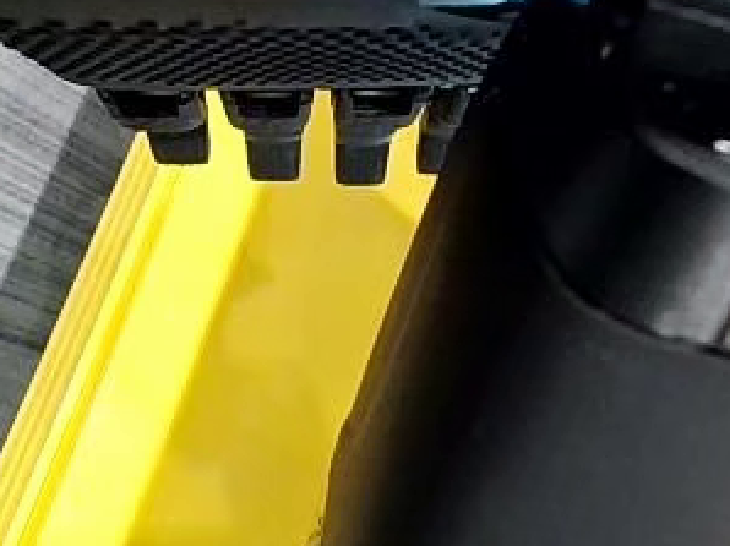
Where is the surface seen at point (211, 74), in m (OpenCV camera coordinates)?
(-0.019, -0.025, 0.091)

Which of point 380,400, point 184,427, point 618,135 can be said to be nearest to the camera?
point 618,135

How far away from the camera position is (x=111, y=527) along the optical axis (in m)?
0.546

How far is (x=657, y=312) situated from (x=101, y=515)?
1.825 ft

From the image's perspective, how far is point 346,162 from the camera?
0.157 metres

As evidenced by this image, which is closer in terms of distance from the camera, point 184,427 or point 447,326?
point 447,326

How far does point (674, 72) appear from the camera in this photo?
0.050 metres

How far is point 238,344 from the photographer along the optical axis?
23.75 inches

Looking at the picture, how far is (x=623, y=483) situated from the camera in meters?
0.059

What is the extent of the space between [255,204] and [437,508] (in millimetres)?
545

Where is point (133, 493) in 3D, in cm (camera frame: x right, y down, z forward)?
(-17.0, 16.2, 55.4)

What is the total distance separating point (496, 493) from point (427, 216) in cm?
2.5

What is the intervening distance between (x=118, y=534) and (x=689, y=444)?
0.564m

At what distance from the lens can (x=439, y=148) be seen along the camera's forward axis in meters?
0.141

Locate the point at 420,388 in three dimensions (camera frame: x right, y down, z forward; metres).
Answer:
(0.005, 0.010, 0.066)

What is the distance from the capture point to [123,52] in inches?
3.14

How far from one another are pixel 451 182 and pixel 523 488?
0.025 metres

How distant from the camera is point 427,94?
0.123 metres

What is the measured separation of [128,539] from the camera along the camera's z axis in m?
0.556

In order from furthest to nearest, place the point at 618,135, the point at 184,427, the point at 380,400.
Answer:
the point at 184,427 → the point at 380,400 → the point at 618,135

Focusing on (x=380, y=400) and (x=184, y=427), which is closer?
(x=380, y=400)

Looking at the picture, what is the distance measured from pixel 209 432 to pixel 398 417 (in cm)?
55.2

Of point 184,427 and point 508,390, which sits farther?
point 184,427
